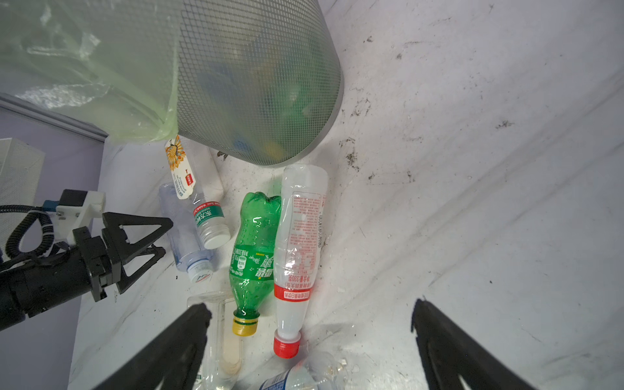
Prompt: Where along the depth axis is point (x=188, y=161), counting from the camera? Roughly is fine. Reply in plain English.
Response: Point (x=188, y=161) sits 36 centimeters from the camera.

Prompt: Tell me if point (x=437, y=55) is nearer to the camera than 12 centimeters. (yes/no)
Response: No.

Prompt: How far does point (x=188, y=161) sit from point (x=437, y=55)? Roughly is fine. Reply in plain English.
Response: The segment joining point (x=437, y=55) and point (x=188, y=161) has a length of 38 centimeters.

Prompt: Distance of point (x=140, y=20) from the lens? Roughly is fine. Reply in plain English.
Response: From the lens, point (x=140, y=20) is about 12 centimeters away.

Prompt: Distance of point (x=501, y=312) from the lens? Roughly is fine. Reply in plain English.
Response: Point (x=501, y=312) sits 19 centimeters from the camera.

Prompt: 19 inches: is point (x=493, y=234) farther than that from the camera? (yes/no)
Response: No.

